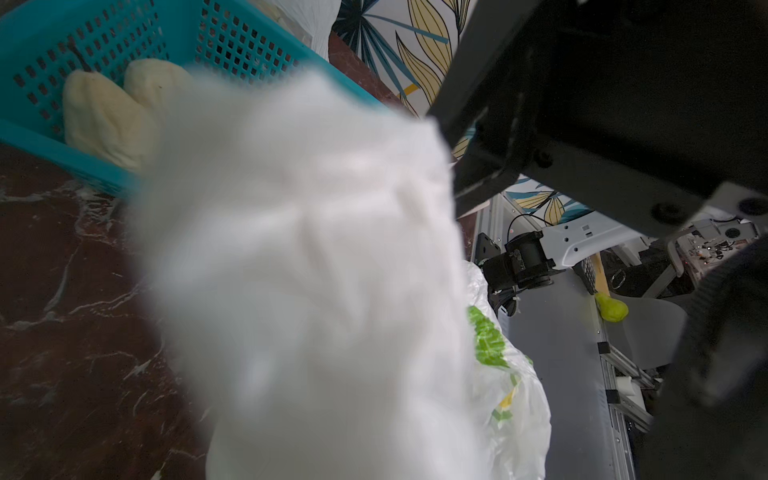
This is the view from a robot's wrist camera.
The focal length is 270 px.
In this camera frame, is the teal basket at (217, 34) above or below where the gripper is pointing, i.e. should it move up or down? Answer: up
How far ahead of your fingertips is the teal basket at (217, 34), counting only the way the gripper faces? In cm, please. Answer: 33.9 centimetres
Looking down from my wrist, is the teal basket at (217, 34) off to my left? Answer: yes
